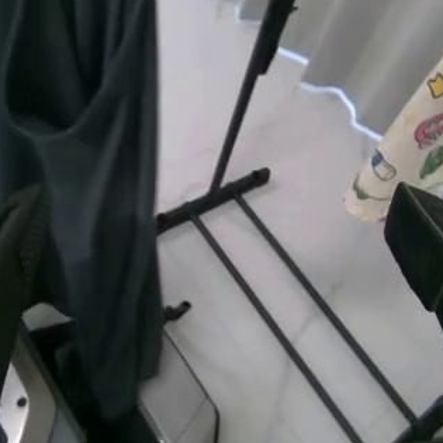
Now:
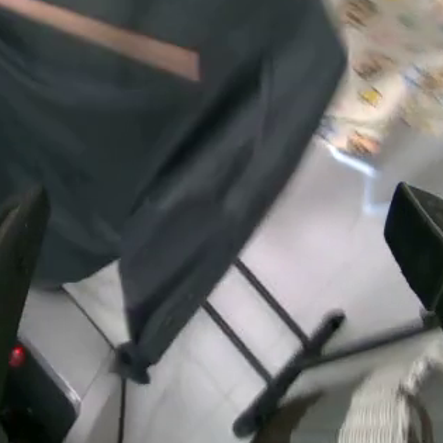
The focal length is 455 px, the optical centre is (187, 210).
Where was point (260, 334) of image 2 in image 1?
[362, 408]
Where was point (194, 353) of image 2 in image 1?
[289, 420]
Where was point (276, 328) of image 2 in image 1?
[380, 404]
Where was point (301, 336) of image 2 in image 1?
[410, 418]
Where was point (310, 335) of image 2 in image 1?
[419, 418]
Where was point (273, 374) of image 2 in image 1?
out of view
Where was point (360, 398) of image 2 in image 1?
out of view
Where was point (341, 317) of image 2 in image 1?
out of view
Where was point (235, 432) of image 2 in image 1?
out of view
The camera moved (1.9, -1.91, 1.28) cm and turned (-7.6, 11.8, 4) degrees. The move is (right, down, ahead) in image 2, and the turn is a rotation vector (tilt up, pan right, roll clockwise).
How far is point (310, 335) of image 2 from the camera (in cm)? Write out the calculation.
Match in image 1: (419, 418)
Lens distortion: too large to triangulate
Depth by eye ≈ 113.2 cm
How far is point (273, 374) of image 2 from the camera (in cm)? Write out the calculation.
Match in image 1: out of view, so can't triangulate
Depth by eye ≈ 105.8 cm
